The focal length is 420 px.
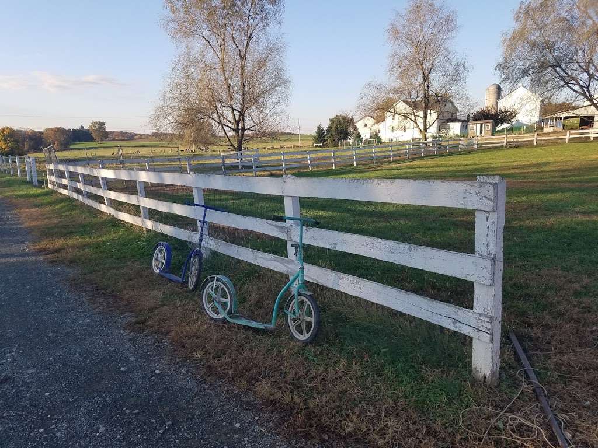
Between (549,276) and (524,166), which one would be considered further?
(524,166)

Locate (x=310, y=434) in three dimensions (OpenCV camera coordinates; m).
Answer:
(0.07, 1.21, 2.39)

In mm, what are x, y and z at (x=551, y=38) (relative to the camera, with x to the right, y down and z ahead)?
(14261, -10469, 23625)

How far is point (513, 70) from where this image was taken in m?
24.8

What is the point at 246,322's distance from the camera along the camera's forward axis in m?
3.61

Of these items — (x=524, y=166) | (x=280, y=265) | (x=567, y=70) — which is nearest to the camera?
(x=280, y=265)

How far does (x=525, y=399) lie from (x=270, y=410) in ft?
5.14

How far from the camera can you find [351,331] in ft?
11.2

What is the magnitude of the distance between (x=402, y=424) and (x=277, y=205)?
25.2 feet

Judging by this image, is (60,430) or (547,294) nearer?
(60,430)

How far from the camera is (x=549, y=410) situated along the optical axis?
2.41 metres

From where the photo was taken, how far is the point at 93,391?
2.88 m

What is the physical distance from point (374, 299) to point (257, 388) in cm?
108

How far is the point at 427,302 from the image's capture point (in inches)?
112

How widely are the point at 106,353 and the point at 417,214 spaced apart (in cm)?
617

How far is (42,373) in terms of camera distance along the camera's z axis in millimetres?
3129

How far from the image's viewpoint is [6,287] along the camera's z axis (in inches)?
200

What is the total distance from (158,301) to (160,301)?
2 centimetres

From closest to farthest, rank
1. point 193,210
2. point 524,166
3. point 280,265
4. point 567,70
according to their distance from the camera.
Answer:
point 280,265 → point 193,210 → point 524,166 → point 567,70

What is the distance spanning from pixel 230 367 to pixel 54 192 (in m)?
14.2

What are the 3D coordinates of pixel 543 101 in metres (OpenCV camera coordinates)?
(15.12, -7.59, 25.83)

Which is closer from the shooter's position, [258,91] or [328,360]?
[328,360]

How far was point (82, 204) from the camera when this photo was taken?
36.2 ft
